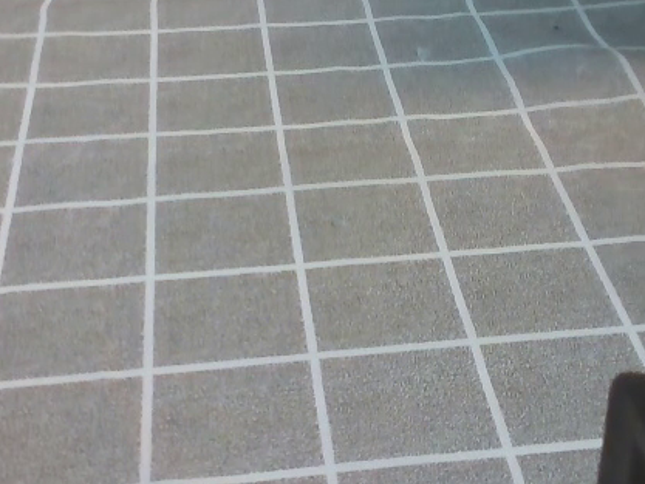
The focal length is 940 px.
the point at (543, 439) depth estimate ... 26 cm
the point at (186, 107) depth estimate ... 38 cm
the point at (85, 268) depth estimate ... 31 cm
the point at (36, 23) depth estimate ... 42 cm
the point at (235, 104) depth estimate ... 38 cm
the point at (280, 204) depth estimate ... 33 cm
